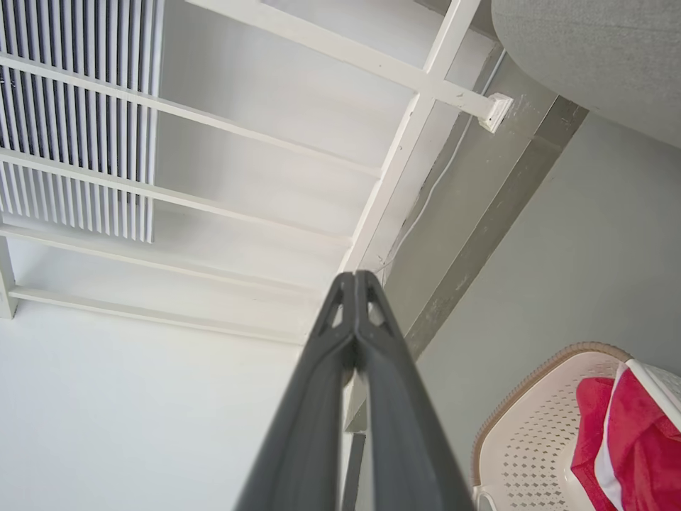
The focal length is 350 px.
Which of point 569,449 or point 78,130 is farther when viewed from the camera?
point 78,130

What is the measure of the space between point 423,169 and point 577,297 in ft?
1.495

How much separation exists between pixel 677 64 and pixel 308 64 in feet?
2.183

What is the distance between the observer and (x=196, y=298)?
1.015 m

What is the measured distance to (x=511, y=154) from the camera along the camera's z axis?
2.123ft

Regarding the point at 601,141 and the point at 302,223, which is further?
the point at 302,223

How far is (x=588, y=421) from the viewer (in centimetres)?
32.6

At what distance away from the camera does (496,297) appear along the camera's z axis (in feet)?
2.109

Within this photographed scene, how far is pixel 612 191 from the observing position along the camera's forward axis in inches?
18.68

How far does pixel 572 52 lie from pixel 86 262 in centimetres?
109.6

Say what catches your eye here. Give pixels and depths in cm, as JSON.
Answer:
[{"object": "basket", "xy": [528, 432], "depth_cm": 47.6}]

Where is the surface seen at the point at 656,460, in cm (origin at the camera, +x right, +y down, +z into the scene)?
(26.5, 17.2, 27.7)

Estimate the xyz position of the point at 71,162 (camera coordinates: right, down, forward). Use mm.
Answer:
(-572, -198, 728)

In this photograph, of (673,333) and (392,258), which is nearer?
(673,333)

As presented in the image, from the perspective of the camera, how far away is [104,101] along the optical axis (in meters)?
0.658

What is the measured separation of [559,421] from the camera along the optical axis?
46.5 cm

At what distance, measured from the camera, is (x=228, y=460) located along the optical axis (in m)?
1.019

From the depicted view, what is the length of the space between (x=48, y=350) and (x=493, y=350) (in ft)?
3.440
